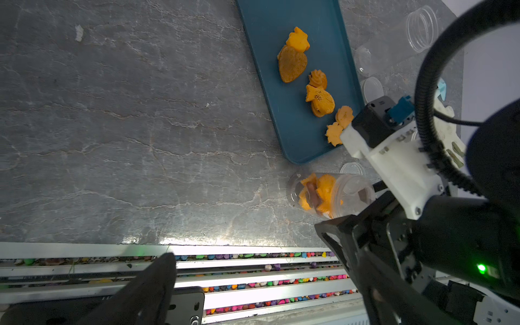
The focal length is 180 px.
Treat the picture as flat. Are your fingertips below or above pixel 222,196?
below
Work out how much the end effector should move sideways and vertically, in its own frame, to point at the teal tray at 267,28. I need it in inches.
0.4 inches to the right / 5.3 inches up
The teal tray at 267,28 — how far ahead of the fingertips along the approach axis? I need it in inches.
12.0 inches
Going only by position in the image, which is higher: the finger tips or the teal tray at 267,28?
the teal tray at 267,28
